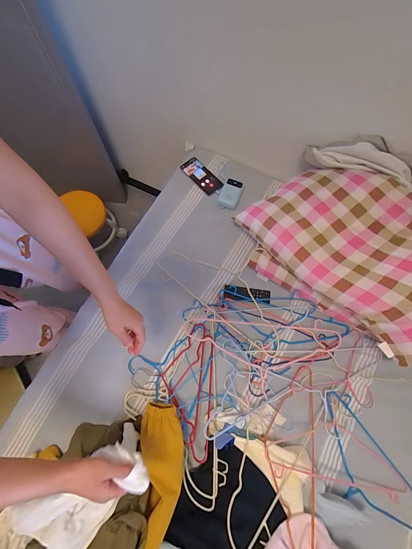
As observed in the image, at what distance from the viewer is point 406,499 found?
1.910 feet

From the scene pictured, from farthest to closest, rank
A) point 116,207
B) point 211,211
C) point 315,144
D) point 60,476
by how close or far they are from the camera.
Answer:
point 116,207 → point 211,211 → point 315,144 → point 60,476

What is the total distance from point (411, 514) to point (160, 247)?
913 mm

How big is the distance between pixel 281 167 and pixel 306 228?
0.286 metres

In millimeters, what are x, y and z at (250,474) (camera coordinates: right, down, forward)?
(99, 442, 548)

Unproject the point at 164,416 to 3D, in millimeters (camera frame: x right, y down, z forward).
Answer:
(-97, 329, 575)

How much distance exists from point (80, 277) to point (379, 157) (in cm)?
74.3

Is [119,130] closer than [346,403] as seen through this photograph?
No

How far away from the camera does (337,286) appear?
1.983 feet

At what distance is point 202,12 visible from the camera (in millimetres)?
279

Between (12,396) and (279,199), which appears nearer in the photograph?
(279,199)

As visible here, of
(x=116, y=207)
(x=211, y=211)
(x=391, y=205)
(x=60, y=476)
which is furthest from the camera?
(x=116, y=207)

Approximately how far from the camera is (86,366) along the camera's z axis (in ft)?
2.260

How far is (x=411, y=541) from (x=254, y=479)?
0.394m

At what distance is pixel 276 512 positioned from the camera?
51.8 centimetres

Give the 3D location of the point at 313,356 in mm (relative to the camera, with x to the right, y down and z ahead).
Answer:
(299, 229, 689)

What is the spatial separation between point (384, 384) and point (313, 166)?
0.623 m

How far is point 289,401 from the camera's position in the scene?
0.646 meters

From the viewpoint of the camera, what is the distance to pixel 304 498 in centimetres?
55.6

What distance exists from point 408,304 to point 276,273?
30.7 cm

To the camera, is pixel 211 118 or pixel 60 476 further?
pixel 211 118

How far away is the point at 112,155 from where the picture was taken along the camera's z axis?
1190mm

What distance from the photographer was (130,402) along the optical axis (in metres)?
0.647
